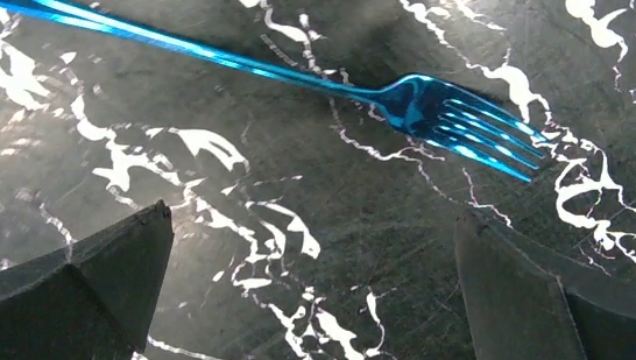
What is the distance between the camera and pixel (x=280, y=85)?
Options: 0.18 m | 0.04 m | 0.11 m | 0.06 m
0.18 m

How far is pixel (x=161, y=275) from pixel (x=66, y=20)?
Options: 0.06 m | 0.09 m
0.09 m

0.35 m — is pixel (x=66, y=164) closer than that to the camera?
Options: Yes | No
Yes

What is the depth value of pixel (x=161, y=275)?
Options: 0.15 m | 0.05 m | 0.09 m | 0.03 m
0.15 m

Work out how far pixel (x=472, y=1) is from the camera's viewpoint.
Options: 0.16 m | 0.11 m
0.16 m

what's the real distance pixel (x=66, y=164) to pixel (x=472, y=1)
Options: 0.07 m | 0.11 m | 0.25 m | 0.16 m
0.16 m

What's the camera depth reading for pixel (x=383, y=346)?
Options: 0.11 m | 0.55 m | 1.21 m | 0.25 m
0.25 m

